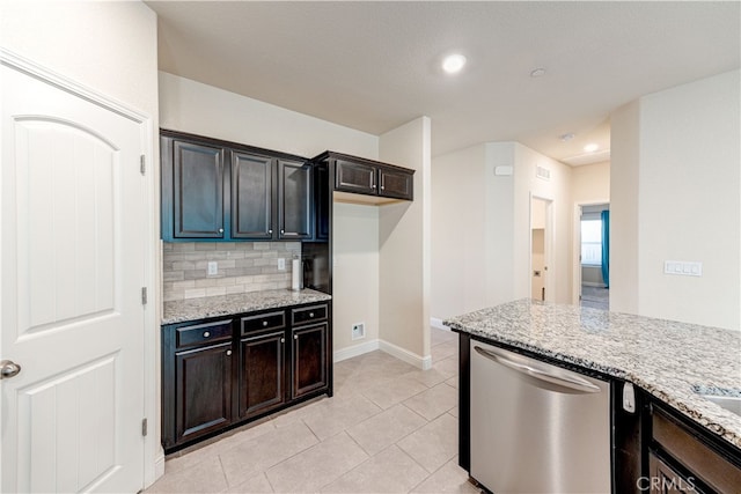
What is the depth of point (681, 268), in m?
2.62
